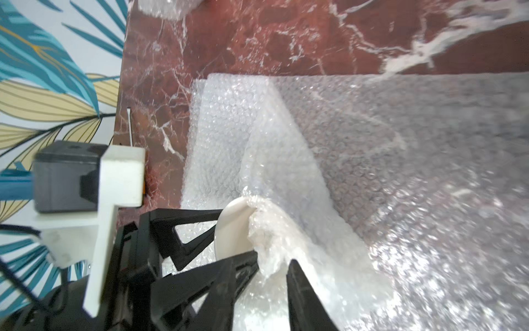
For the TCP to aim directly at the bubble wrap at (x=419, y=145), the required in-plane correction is 0.14m right and 0.03m up.
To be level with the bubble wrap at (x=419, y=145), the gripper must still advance 0.09m.
